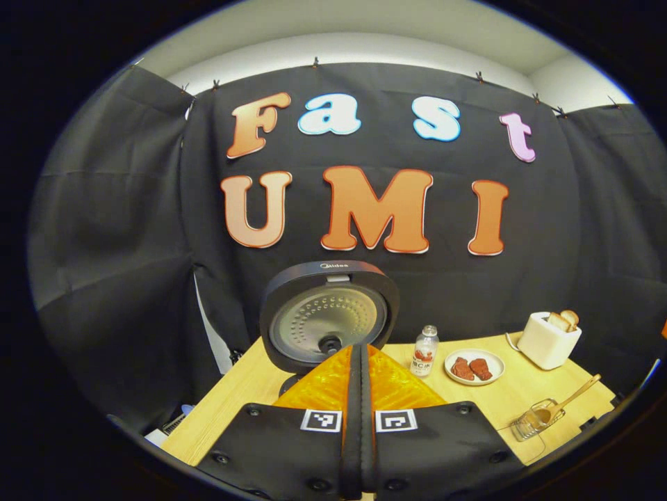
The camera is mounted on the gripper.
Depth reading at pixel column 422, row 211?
0.699 meters

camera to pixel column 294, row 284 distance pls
0.276 meters

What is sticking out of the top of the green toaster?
The toaster is white, not green, and slices of bread are sticking out of it.

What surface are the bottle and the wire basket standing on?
They are on a light-coloured wooden table.

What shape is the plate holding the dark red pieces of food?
Round

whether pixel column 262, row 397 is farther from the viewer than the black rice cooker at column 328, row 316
Yes

